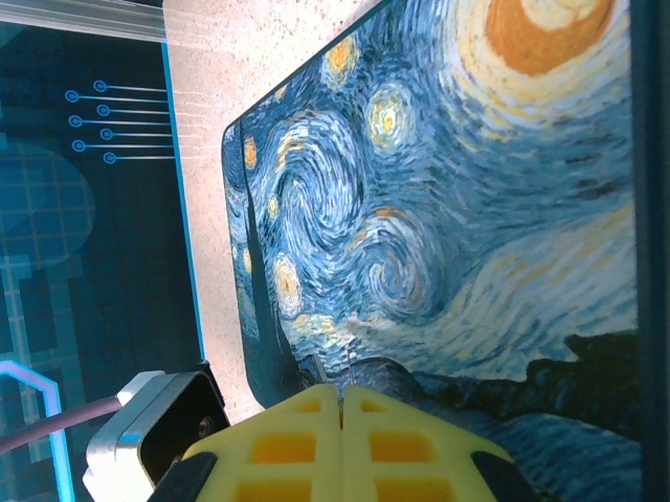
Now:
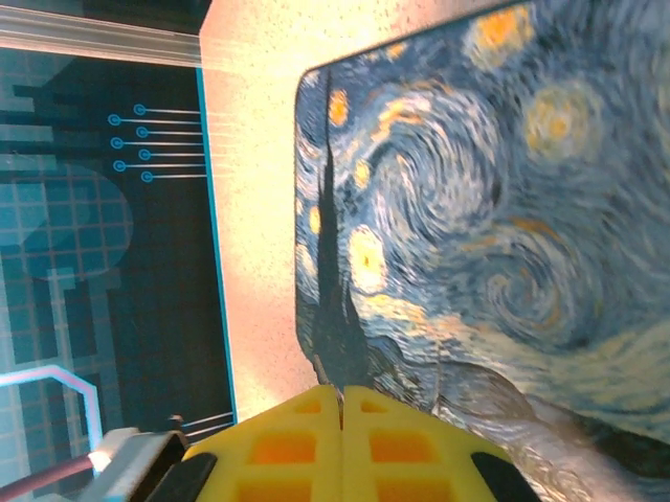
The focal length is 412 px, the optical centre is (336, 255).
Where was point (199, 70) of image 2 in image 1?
[164, 45]
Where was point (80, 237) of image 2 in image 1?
[35, 222]
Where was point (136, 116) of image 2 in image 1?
[96, 93]
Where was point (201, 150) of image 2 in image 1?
[168, 130]
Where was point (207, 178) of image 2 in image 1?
[175, 160]
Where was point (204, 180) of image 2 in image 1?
[172, 162]
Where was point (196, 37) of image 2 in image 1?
[159, 9]
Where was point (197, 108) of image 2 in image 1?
[163, 86]
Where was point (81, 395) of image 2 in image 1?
[40, 393]
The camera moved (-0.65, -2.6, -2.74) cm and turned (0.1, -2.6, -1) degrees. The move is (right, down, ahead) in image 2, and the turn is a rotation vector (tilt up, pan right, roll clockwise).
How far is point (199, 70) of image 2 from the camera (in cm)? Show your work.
Match in image 1: (164, 45)
Lens distortion: small
Without the rotation = (164, 45) rotated by (-0.1, 2.6, 1) degrees = (189, 47)
Disparity in y = 47 − 70 = -23 px
Pixels from centre = 47 − 255 = -208 px
Depth = (focal length × move down − pixels from centre × move ahead) ÷ disparity = (412 × (-2.6) − (-208) × (-2.74)) ÷ (-23) = (-1071.2 − 569.92) ÷ (-23) = -1641.12 ÷ (-23) = 71.4 cm
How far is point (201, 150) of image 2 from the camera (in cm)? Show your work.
Match in image 1: (168, 130)
Lens distortion: small
Without the rotation = (168, 130) rotated by (-0.1, 2.6, 1) degrees = (192, 130)
Disparity in y = 130 − 150 = -20 px
Pixels from centre = 130 − 255 = -125 px
Depth = (focal length × move down − pixels from centre × move ahead) ÷ disparity = (412 × (-2.6) − (-125) × (-2.74)) ÷ (-20) = (-1071.2 − 342.5) ÷ (-20) = -1413.7 ÷ (-20) = 70.7 cm
